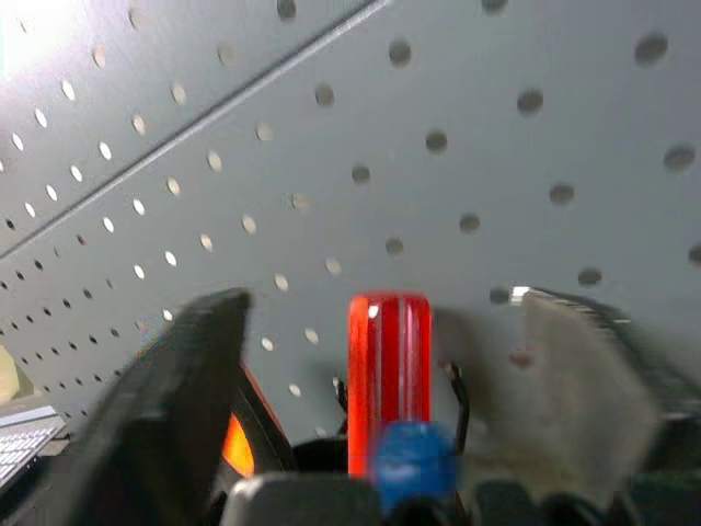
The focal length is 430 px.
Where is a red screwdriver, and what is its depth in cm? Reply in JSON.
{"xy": [389, 362], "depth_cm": 12.2}
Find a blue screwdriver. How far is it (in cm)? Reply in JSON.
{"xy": [410, 460], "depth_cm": 10.5}
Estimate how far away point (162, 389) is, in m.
0.067
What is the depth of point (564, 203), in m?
0.113
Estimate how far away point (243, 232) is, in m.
0.166
